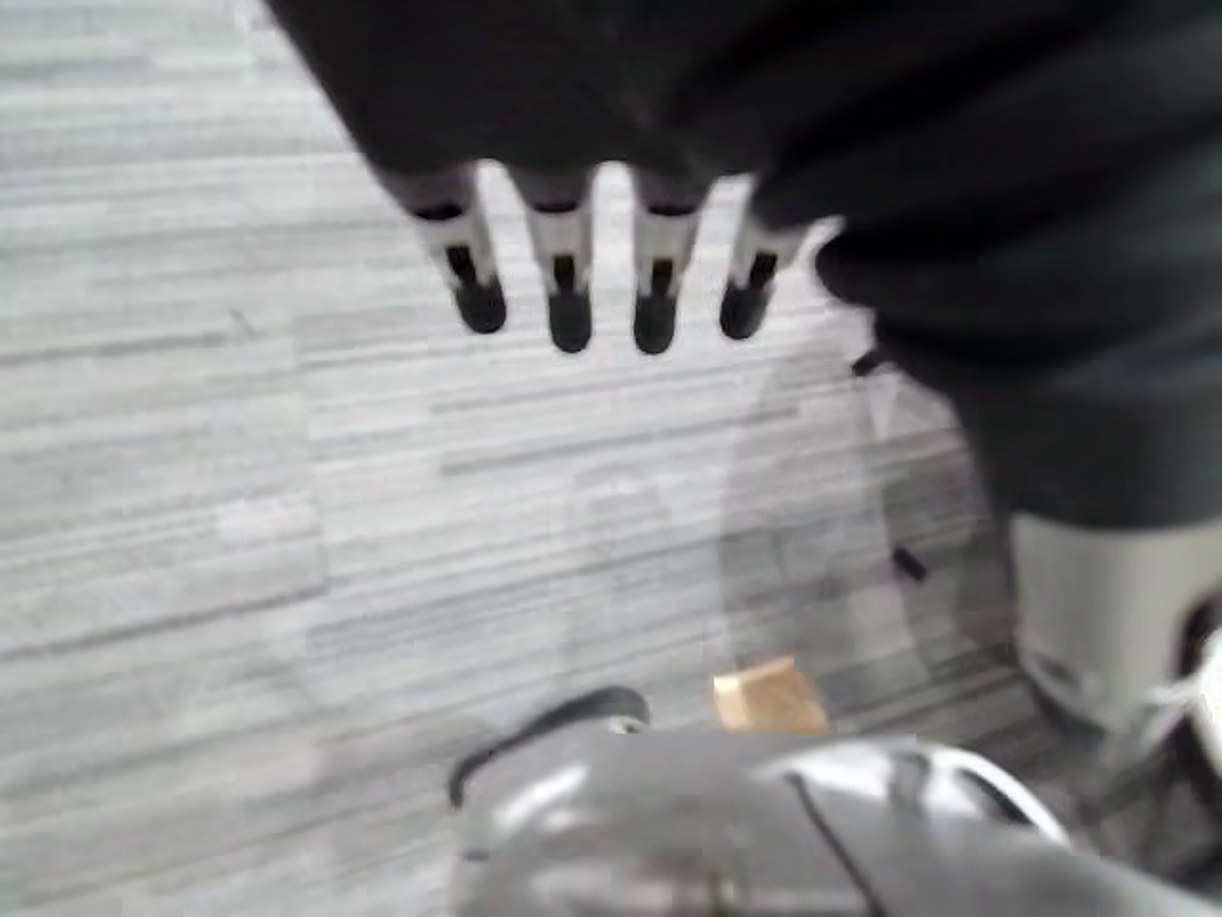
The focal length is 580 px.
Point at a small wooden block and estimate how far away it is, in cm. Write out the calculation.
Position in the image: (760, 698)
Edges: (715, 695), (816, 695)
Size in the image = 816 - 715 = 101 px
Real size ~ 9.6 cm
Depth = focal length * real size / size in the image = 580 * 9.6 / 101 = 55.1 cm
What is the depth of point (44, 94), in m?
0.51
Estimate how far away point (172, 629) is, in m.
0.43
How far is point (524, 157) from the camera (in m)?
0.08
